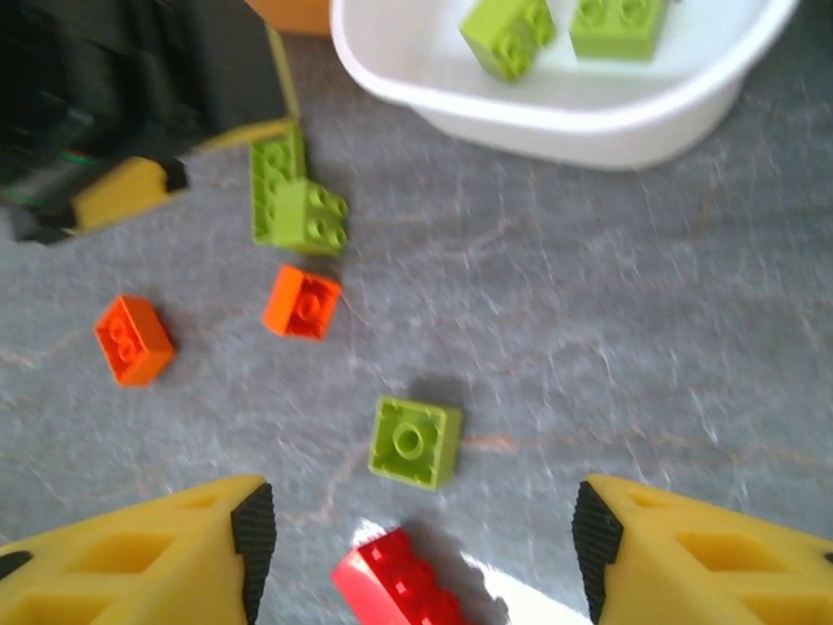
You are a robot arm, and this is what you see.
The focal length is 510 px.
Question: If a sheet were pulled sideways across the picture so it covered the orange lego at 137,348 before the small lime brick at 504,31, which side would it come from, right or left?
A. left B. right
Answer: A.

Question: Would choosing the orange lego at 137,348 be an error if the request was for whichever of the orange lego at 137,348 and the small lime brick at 504,31 is further left in the image?
A. no B. yes
Answer: A.

Question: If you index the photo as a matrix with rows counted from the top, does the orange lego at 137,348 sit in a later row than the small lime brick at 504,31?
A. no B. yes
Answer: B.

